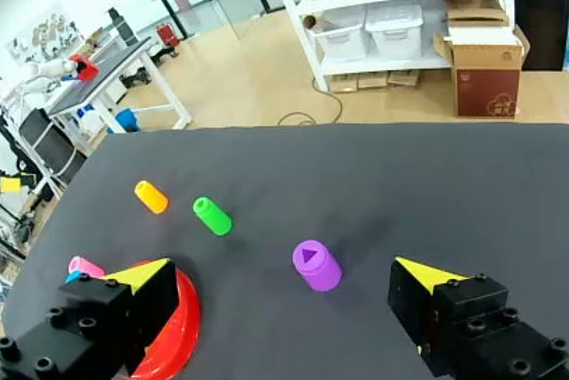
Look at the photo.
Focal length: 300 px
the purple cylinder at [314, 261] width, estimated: 32 millimetres
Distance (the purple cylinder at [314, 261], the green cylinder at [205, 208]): 169 millimetres
